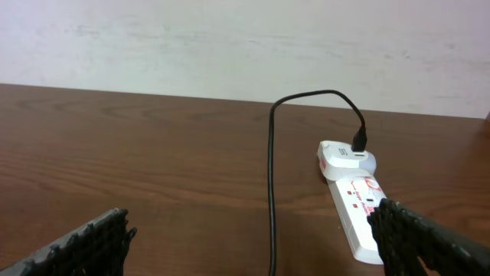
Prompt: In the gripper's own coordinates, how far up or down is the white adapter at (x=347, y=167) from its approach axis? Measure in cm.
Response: Go 10.0 centimetres down.

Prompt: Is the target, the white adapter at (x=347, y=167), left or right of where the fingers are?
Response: Should be right.

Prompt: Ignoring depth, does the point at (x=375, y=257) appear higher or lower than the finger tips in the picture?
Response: In the picture, the point at (x=375, y=257) appears lower than the finger tips.

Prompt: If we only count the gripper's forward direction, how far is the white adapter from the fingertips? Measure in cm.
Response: I'd say 20.8 centimetres.

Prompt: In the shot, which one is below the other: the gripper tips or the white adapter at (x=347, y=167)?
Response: The gripper tips appear below the white adapter at (x=347, y=167) in the shot.

